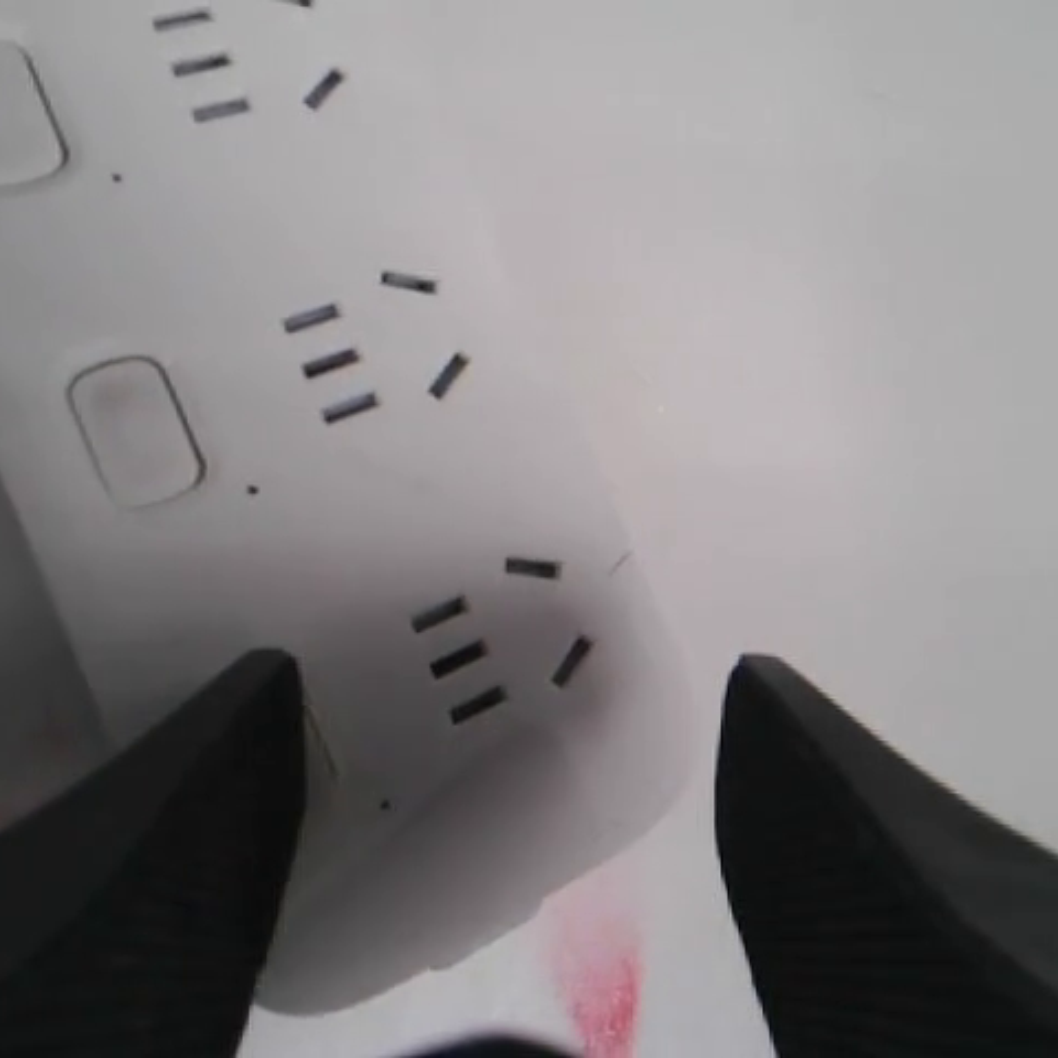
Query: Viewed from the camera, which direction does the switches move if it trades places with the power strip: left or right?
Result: Right.
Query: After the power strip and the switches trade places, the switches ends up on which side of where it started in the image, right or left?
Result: Right.
